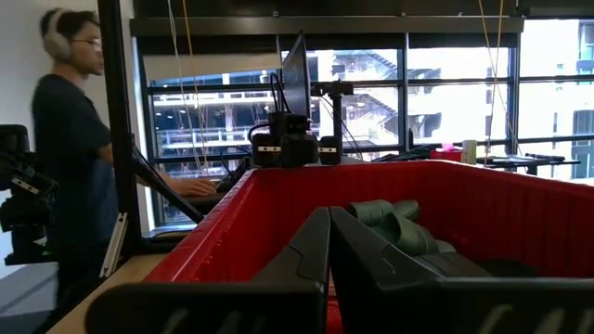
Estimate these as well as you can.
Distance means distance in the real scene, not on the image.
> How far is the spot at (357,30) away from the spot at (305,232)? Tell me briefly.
Straight line: 4.36 metres.
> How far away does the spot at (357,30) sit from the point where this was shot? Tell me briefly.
About 3.97 metres from the camera.
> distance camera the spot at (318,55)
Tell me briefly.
4.09 metres from the camera.
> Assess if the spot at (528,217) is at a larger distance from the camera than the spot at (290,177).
no
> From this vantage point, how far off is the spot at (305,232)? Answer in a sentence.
I'd estimate 0.08 metres.
